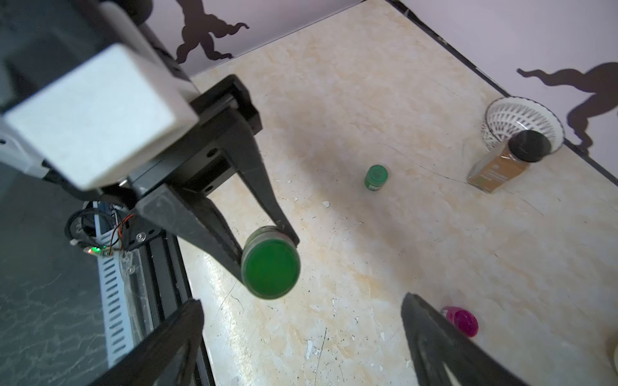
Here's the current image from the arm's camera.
If the arm picks up objects in order from the right of the image to the left, which does it grab first, the green jar @ (376, 177) or the lid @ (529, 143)? Answer: The lid.
Excluding the object nearer the right edge of the view, which one remains, the lid or the green jar @ (376, 177)? Answer: The green jar.
